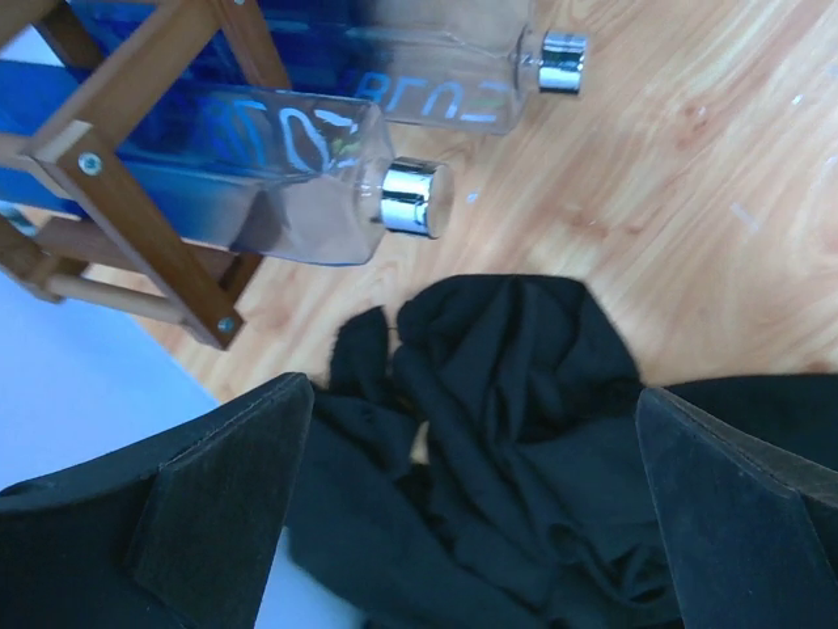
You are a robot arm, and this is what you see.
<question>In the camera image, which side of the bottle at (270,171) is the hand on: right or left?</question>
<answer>right</answer>
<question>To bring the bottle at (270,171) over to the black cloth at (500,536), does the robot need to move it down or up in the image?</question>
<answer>down</answer>
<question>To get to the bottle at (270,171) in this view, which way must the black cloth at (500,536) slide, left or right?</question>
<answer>left</answer>
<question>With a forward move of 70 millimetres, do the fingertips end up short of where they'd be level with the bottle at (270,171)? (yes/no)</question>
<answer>yes</answer>
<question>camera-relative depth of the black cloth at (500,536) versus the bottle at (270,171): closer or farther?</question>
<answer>farther</answer>
